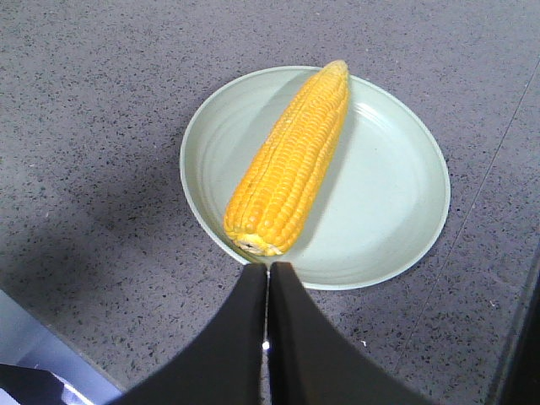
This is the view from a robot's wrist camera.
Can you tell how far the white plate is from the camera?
31.1 cm
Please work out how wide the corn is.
4.6 cm
